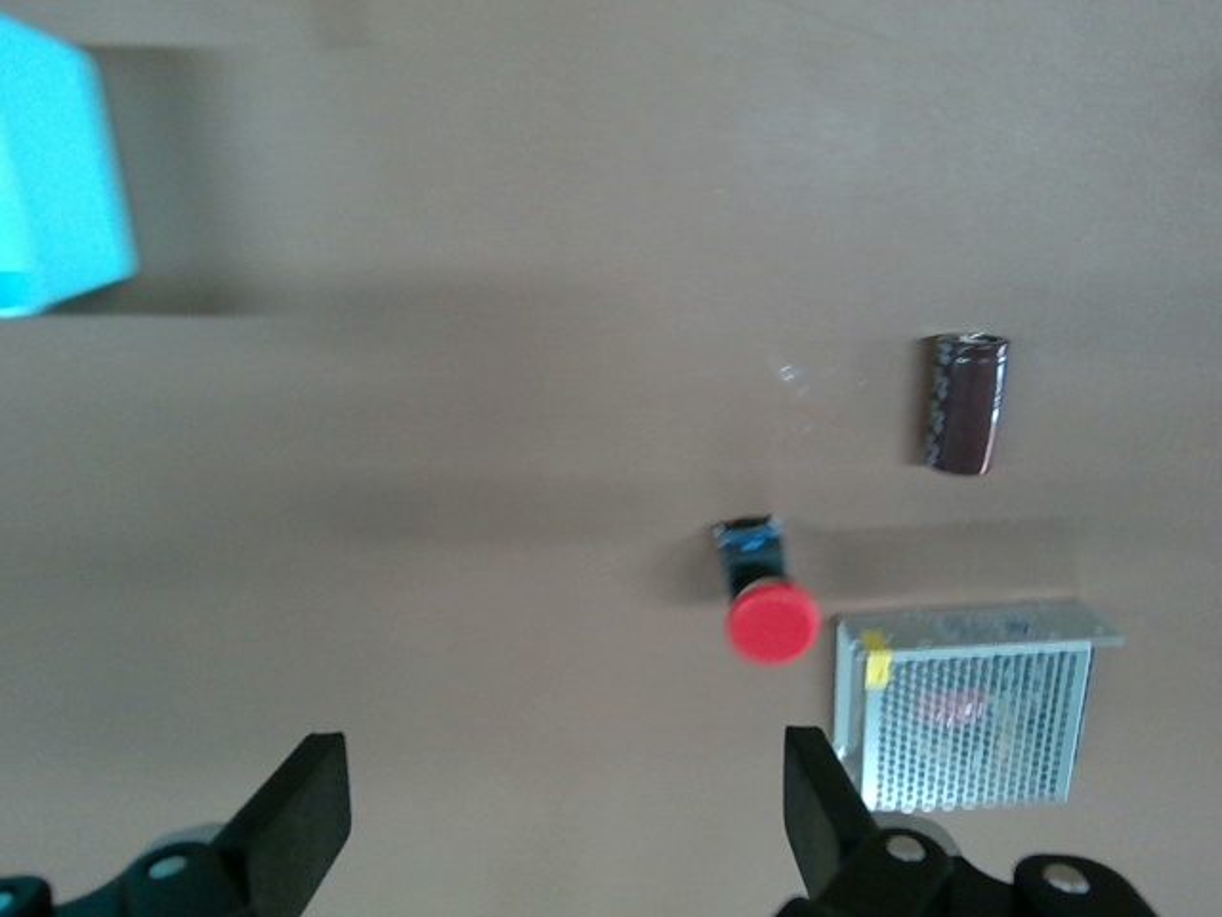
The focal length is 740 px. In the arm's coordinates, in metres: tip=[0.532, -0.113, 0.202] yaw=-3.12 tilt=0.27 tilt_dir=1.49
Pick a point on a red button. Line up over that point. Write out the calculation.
Red button: at (770, 618)
Where the gripper would land: (606, 442)
Error right in the image ≈ 0.070 m
Error up in the image ≈ -0.053 m
Image right, in the arm's axes = (cos(yaw), sin(yaw)) = (cos(-3.12), sin(-3.12)) = (-1.000, -0.022)
Image up, in the arm's axes = (-sin(yaw), cos(yaw)) = (0.022, -1.000)
Move = error right × image right + error up × image up = 0.070 × (-1.000, -0.022) + (-0.053) × (0.022, -1.000) = (-0.071, 0.051) m
Target = tip + move = (0.532, -0.113) + (-0.071, 0.051) = (0.461, -0.062) m
Distance to move = √((-0.071)² + 0.051²) = 0.087 m
Lined up before the move (within 0.02 m)? 0.087 ≥ 0.02, so no
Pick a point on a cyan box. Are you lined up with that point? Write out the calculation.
Cyan box: at (58, 176)
Where the gripper would land: (606, 442)
Error right in the image ≈ -0.208 m
Error up in the image ≈ 0.126 m
Image right, in the arm's axes = (cos(yaw), sin(yaw)) = (cos(-3.12), sin(-3.12)) = (-1.000, -0.022)
Image up, in the arm's axes = (-sin(yaw), cos(yaw)) = (0.022, -1.000)
Move = error right × image right + error up × image up = -0.208 × (-1.000, -0.022) + 0.126 × (0.022, -1.000) = (0.211, -0.121) m
Target = tip + move = (0.532, -0.113) + (0.211, -0.121) = (0.743, -0.234) m
Distance to move = √(0.211² + (-0.121)²) = 0.243 m
Lined up (within 0.02 m)? 0.243 ≥ 0.02, so no
